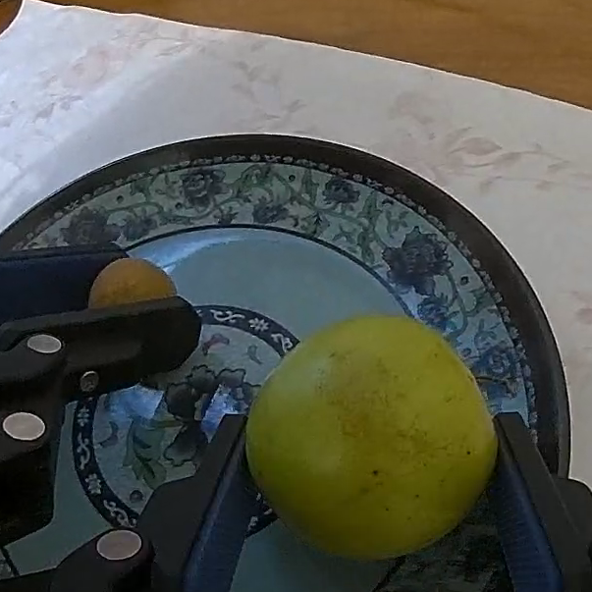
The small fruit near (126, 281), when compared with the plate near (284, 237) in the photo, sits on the left.
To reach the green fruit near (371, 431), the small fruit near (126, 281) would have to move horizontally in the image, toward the right.
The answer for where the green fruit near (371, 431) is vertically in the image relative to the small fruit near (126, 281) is down.
